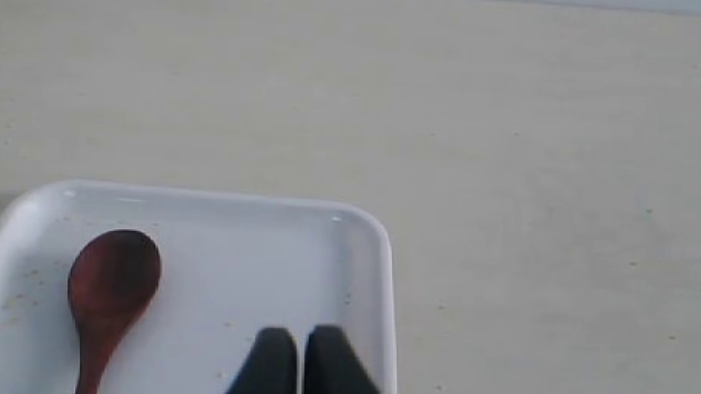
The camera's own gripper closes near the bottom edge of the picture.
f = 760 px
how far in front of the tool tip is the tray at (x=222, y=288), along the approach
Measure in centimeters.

23.5 centimeters.

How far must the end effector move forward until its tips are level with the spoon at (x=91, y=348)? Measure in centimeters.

18.2 centimeters.

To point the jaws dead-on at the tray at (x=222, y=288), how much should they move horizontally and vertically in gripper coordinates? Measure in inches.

1.6 inches to the left and 4.4 inches down.

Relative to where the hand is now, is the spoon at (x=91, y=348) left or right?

Left.

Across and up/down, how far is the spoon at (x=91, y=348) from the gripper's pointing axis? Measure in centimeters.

9.2 centimeters to the left and 11.2 centimeters down.

